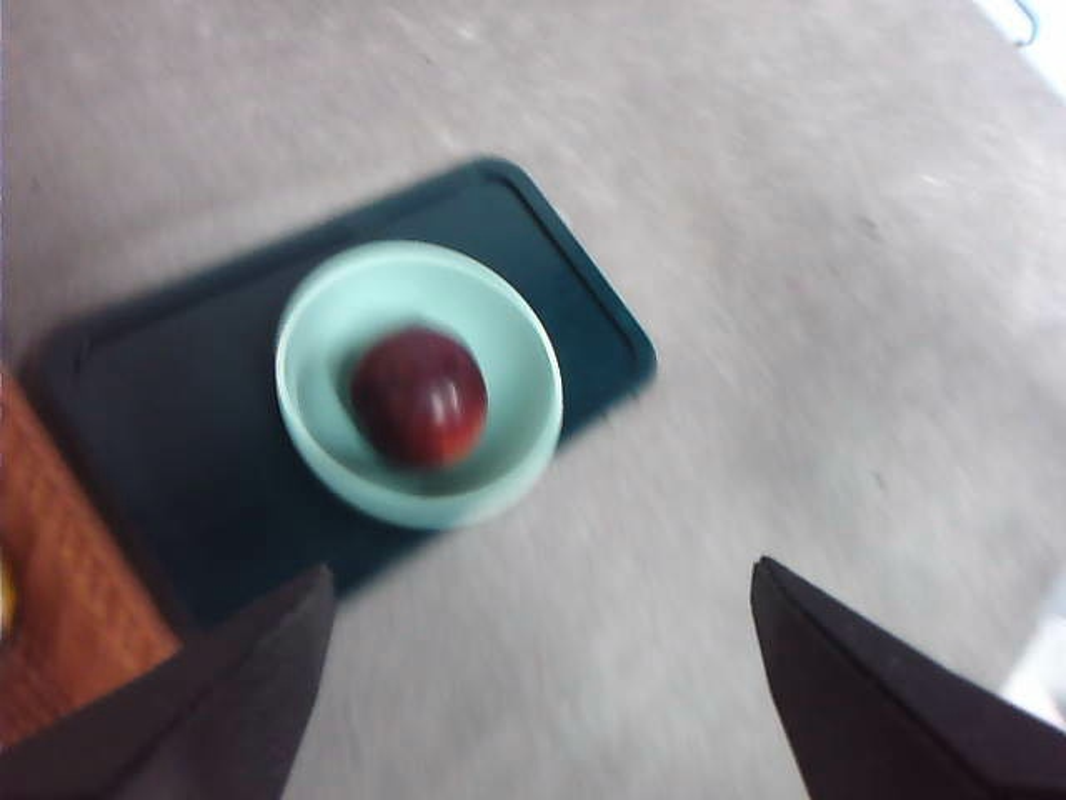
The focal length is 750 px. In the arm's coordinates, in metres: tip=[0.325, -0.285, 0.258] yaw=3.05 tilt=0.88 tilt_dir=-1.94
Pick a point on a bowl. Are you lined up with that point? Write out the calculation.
Bowl: pixel (508, 319)
Where the gripper would land if it went straight down: (377, 717)
Gap right in the picture: about 0.038 m
Gap up in the picture: about 0.171 m
Picture right, in the arm's axes = (cos(yaw), sin(yaw)) = (cos(3.05), sin(3.05)) = (-0.996, 0.091)
Picture up, in the arm's axes = (-sin(yaw), cos(yaw)) = (-0.091, -0.996)
Move = gap right * picture right + gap up * picture up = 0.038 * (-0.996, 0.091) + 0.171 * (-0.091, -0.996) = (-0.053, -0.167) m
Goal = tip + move = (0.325, -0.285) + (-0.053, -0.167) = (0.272, -0.452) m
Length of the move = sqrt((-0.053)^2 + (-0.167)^2) = 0.175 m
Lined up (within 0.02 m)? 0.175 >= 0.02, so no
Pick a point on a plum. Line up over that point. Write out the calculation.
Plum: pixel (418, 399)
Where the gripper would land if it went straight down: (377, 717)
Gap right in the picture: about -0.002 m
Gap up in the picture: about 0.120 m
Picture right, in the arm's axes = (cos(yaw), sin(yaw)) = (cos(3.05), sin(3.05)) = (-0.996, 0.091)
Picture up, in the arm's axes = (-sin(yaw), cos(yaw)) = (-0.091, -0.996)
Move = gap right * picture right + gap up * picture up = -0.002 * (-0.996, 0.091) + 0.120 * (-0.091, -0.996) = (-0.009, -0.120) m
Goal = tip + move = (0.325, -0.285) + (-0.009, -0.120) = (0.316, -0.405) m
Length of the move = sqrt((-0.009)^2 + (-0.120)^2) = 0.120 m
Lined up before moving (within 0.02 m)? 0.120 >= 0.02, so no
